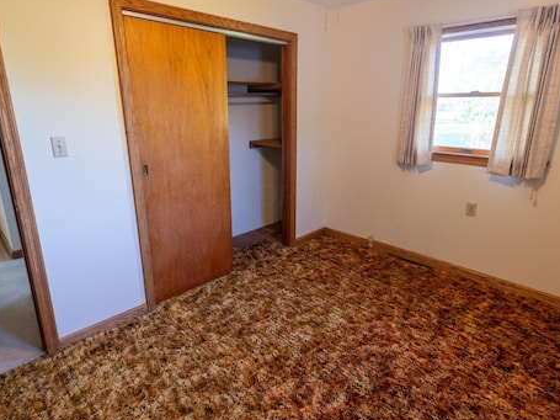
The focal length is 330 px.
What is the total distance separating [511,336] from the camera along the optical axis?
211 centimetres

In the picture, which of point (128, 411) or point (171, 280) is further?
point (171, 280)

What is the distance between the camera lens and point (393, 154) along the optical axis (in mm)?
3098

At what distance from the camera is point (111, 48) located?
6.44 ft

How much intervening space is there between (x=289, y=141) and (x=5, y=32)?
2148mm

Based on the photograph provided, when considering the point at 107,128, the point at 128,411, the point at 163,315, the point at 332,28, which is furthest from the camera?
the point at 332,28

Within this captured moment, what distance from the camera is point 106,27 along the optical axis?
192cm

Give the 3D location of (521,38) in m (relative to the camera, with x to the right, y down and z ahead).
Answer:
(1.66, -1.18, 2.16)

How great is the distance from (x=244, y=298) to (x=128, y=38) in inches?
76.8

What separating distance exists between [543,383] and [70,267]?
2.76m

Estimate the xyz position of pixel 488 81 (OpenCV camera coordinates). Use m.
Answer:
(1.63, -1.00, 2.48)

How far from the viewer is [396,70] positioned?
2.89m

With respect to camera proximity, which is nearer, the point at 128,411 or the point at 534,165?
the point at 128,411

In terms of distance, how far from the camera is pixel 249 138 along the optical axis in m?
3.63

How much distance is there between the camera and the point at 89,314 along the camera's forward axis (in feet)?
7.29

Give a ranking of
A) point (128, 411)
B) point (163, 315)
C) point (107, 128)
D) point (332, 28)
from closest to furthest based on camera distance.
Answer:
point (128, 411)
point (107, 128)
point (163, 315)
point (332, 28)

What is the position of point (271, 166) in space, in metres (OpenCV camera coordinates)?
(-0.10, -0.52, 3.92)

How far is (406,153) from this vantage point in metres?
2.90

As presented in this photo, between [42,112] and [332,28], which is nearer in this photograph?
[42,112]

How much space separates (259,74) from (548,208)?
2.86 meters

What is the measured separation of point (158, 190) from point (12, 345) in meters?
1.28

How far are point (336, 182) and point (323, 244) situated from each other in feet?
2.29

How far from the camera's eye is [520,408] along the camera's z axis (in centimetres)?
162
